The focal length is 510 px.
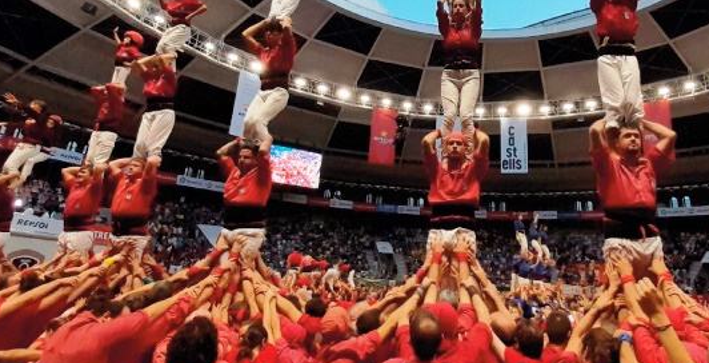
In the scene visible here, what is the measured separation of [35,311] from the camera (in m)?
3.64

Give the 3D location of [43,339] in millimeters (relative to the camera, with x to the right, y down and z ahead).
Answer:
(-1989, 1011, 3879)

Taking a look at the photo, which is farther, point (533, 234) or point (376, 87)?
point (376, 87)

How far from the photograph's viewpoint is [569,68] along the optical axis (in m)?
19.4

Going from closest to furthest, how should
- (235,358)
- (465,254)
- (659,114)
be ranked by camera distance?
(235,358) < (465,254) < (659,114)

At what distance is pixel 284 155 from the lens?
22.3 meters

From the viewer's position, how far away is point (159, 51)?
7.46 m

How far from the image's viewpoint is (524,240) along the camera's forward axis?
13.0 metres

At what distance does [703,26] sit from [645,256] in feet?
53.5

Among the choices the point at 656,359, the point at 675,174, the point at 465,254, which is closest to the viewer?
the point at 656,359

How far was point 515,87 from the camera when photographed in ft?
68.8

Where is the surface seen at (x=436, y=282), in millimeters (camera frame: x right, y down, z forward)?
(678, 795, 4089)

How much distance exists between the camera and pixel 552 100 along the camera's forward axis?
20011 mm

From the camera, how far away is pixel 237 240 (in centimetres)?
534

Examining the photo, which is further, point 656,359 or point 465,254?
point 465,254

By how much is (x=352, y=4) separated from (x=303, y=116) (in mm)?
7486

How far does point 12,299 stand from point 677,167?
25.5m

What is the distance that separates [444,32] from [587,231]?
78.8 ft

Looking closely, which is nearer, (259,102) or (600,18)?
(600,18)

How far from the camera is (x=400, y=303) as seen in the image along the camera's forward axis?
12.2 feet

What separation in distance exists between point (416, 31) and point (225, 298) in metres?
15.9

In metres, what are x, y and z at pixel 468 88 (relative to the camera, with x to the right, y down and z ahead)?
(1.11, -0.89, 4.71)

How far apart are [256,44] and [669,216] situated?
23935 mm
